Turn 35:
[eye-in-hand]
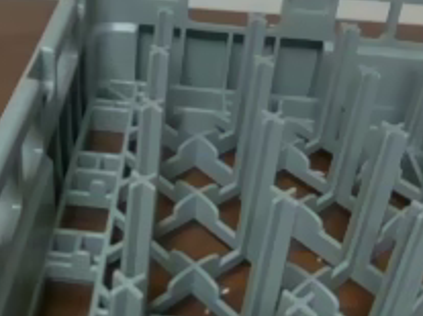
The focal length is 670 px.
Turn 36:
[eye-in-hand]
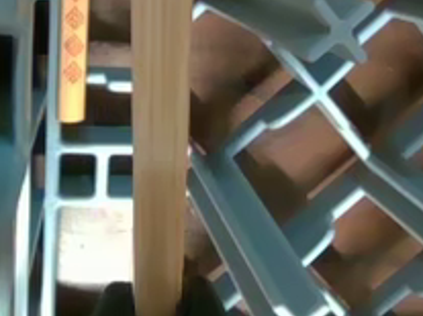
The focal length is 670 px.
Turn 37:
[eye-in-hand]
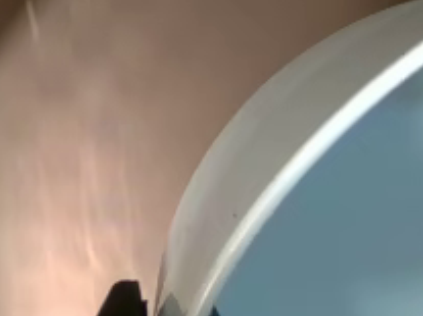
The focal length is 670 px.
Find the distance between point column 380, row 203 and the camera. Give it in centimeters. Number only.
12.8
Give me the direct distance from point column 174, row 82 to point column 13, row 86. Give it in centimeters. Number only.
5.1
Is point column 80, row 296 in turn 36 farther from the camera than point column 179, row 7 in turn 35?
No
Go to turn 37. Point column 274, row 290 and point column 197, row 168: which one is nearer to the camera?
point column 274, row 290
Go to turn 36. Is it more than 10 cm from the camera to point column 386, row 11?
Yes
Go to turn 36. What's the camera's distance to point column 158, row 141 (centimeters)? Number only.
7.7
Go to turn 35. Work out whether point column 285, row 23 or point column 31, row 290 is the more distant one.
point column 285, row 23
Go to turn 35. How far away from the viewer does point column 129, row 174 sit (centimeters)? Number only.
37.2
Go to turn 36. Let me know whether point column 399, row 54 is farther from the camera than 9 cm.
Yes
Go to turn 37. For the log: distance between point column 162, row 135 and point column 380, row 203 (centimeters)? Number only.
8.2
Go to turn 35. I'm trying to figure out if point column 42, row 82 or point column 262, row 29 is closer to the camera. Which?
point column 42, row 82
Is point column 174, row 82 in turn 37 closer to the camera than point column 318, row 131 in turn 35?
Yes
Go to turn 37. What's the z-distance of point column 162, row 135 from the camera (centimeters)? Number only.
19.5
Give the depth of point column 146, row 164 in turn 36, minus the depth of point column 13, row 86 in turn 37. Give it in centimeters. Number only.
-12.2
